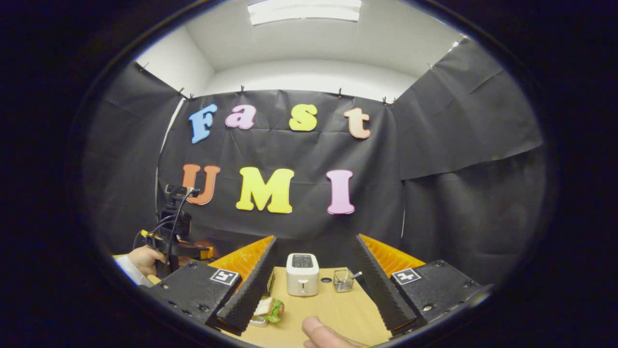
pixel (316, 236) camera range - 88.1 cm.
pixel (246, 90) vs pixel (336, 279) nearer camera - Pixel (336, 279).
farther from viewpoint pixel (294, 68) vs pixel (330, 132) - Pixel (294, 68).
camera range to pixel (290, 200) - 92.0 cm.
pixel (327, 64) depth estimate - 124.5 cm.
